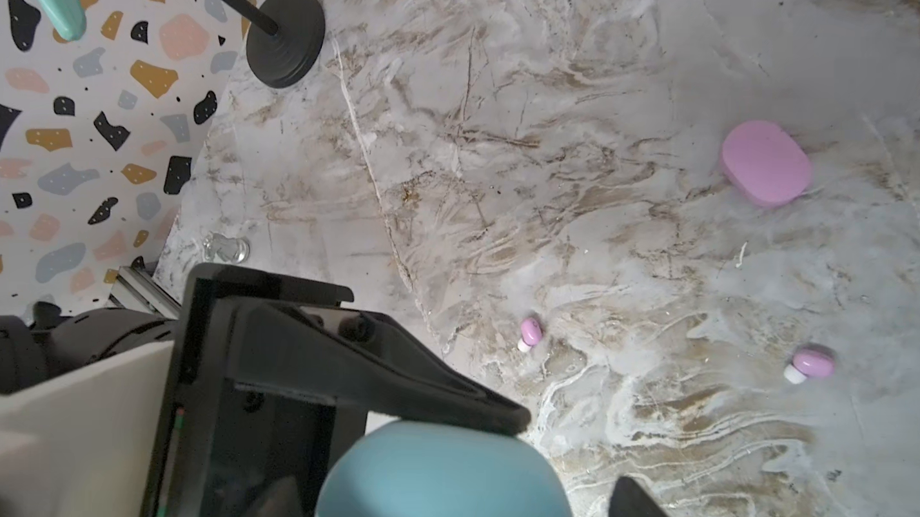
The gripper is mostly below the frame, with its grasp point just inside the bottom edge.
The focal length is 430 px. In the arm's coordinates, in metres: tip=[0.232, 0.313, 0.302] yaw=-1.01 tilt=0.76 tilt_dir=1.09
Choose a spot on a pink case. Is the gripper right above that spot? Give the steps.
Pink case: pixel (767, 163)
Spot straight below the gripper: (603, 379)
Offset right in the picture ~ 0.120 m
Offset up in the picture ~ 0.143 m
Picture right, in the arm's axes = (cos(yaw), sin(yaw)) = (cos(-1.01), sin(-1.01)) = (0.532, -0.847)
Picture up, in the arm's axes = (-sin(yaw), cos(yaw)) = (0.847, 0.532)
Move = offset right * picture right + offset up * picture up = 0.120 * (0.532, -0.847) + 0.143 * (0.847, 0.532) = (0.185, -0.026) m
Target = tip + move = (0.232, 0.313) + (0.185, -0.026) = (0.417, 0.287) m
Length of the move = sqrt(0.185**2 + (-0.026)**2) = 0.187 m
Lined up (within 0.02 m)? 0.187 >= 0.02, so no
